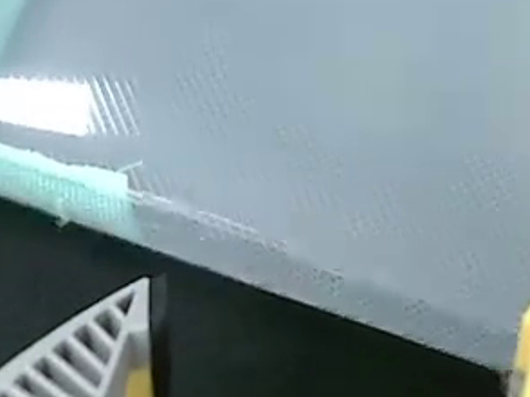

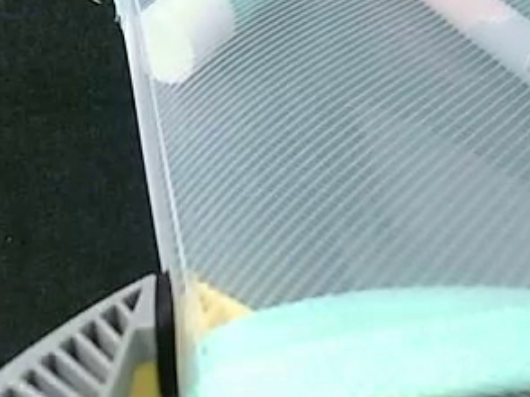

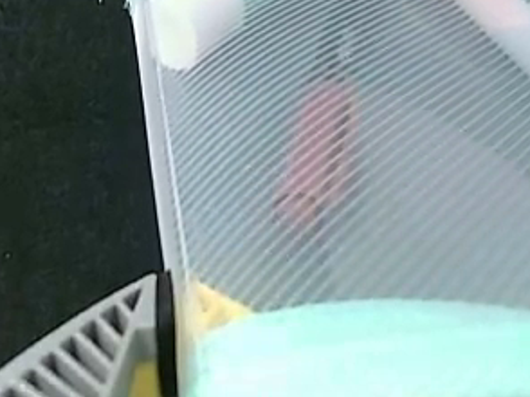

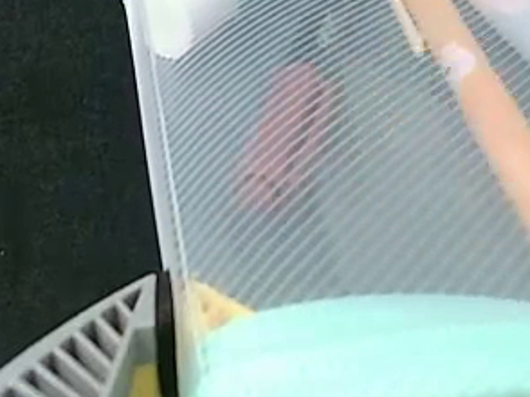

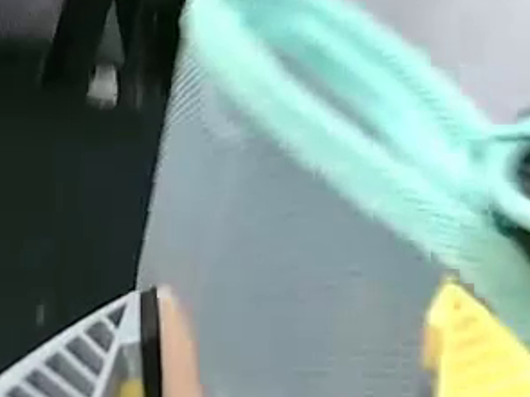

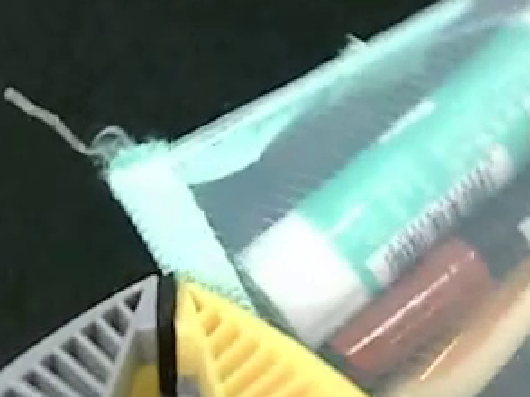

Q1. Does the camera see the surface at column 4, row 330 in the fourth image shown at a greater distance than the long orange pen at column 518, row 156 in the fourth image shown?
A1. Yes

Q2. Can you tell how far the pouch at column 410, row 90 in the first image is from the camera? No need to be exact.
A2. I'd say 0.21 metres.

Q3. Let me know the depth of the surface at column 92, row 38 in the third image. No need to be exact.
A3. Approximately 0.27 metres.

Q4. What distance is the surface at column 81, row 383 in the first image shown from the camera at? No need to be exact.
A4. I'd estimate 0.10 metres.

